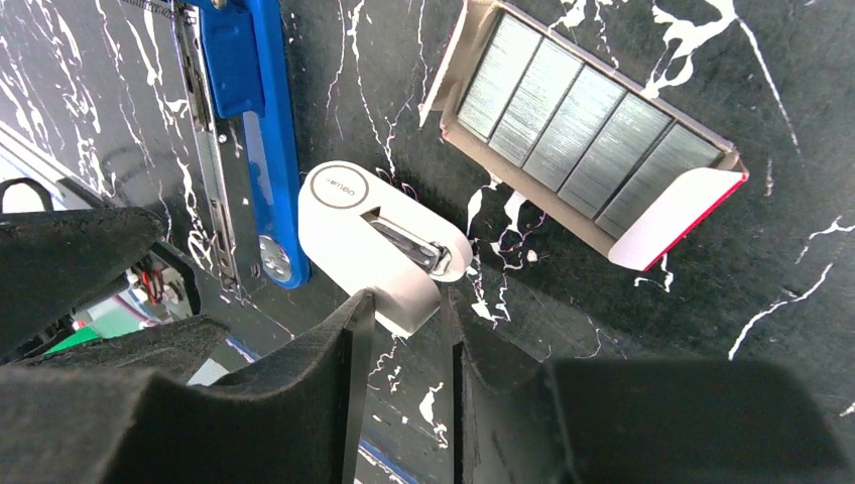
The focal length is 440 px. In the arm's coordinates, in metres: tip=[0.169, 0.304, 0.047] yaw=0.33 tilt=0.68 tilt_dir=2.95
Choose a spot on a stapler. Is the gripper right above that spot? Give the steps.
Stapler: pixel (384, 246)
Going straight down, the gripper lands at: (405, 298)
Gap right in the image ≈ -0.010 m
Gap up in the image ≈ 0.016 m
Image right, in the arm's axes = (cos(yaw), sin(yaw)) = (cos(0.33), sin(0.33)) = (0.946, 0.324)
Image up, in the arm's axes = (-sin(yaw), cos(yaw)) = (-0.324, 0.946)
Move = gap right × image right + gap up × image up = -0.010 × (0.946, 0.324) + 0.016 × (-0.324, 0.946) = (-0.015, 0.012) m
Target = tip + move = (0.169, 0.304) + (-0.015, 0.012) = (0.154, 0.316) m
Distance to move = √((-0.015)² + 0.012²) = 0.019 m
Lined up (within 0.02 m)? 0.019 < 0.02, so yes
